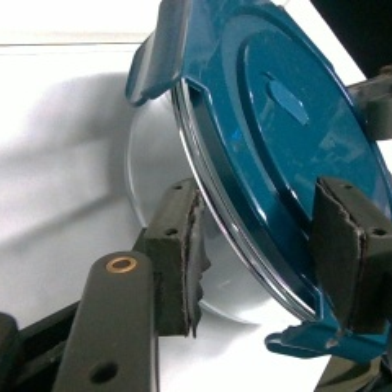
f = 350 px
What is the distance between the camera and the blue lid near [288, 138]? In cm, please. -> The camera is 13 centimeters from the blue lid near [288, 138].
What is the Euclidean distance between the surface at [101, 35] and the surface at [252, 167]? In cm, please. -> It comes to 14 centimeters.
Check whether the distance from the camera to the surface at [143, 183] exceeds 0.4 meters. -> No.
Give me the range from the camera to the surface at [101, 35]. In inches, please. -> About 8 inches from the camera.
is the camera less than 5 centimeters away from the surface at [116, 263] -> No.
